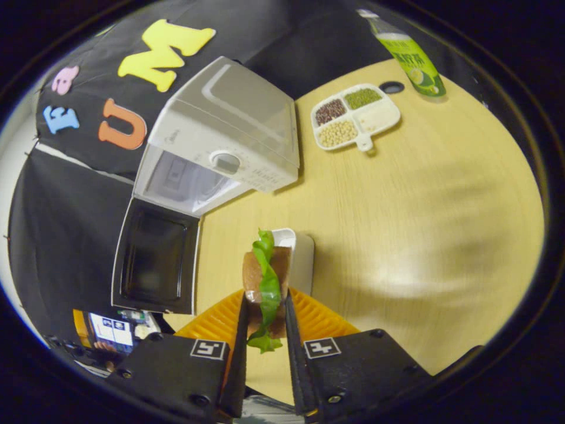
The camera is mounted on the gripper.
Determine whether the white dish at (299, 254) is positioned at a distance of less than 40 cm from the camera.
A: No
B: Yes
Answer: B
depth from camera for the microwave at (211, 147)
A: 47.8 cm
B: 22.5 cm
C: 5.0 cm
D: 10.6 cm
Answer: B
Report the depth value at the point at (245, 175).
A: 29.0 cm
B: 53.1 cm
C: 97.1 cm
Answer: A
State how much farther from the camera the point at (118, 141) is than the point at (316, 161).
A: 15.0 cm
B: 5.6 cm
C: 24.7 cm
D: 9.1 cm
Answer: C
